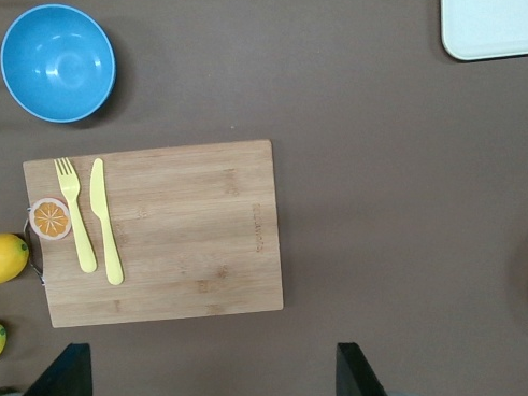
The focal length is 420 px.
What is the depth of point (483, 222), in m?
0.577
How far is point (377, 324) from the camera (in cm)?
60.0
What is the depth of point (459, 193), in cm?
57.0
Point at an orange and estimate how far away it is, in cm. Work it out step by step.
Position in the image: (50, 216)
Opposite edges: (29, 218), (70, 218)
Apparent span = 70 − 29 = 41 px
Real span ≈ 5.5 cm
Depth = focal length × real span ÷ apparent span = 420 × 5.5 ÷ 41 = 56.3 cm
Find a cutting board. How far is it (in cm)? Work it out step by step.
Position in the image: (193, 207)
Opposite edges: (41, 243), (277, 224)
Apparent span = √((277 − 41)² + (243 − 224)²) = 237 px
Real span ≈ 32.1 cm
Depth = focal length × real span ÷ apparent span = 420 × 32.1 ÷ 237 = 56.9 cm
